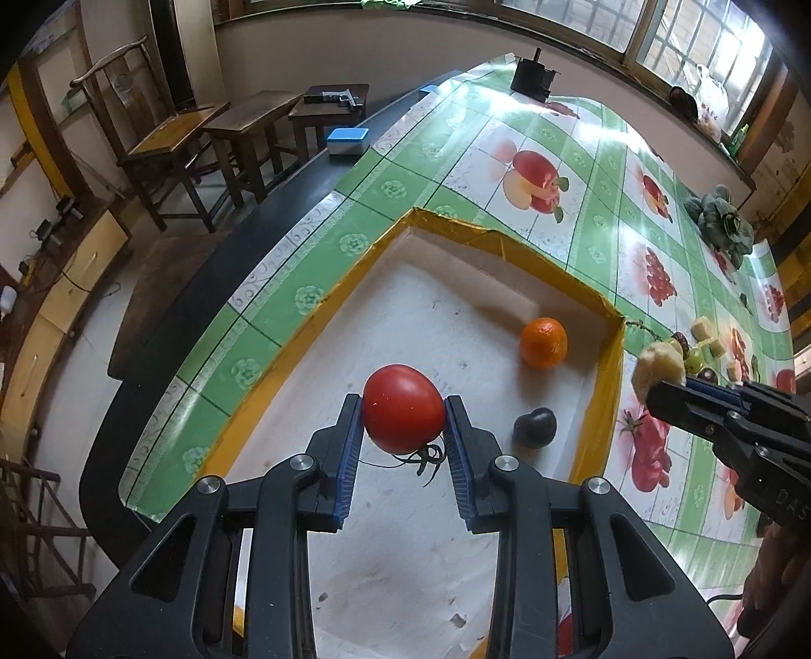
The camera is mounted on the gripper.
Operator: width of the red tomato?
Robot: ~2.9 cm.
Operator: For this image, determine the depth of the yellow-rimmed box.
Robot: ~18.6 cm.
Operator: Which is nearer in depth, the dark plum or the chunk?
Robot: The chunk.
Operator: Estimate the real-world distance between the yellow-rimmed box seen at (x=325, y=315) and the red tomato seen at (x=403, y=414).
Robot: ~10.1 cm.
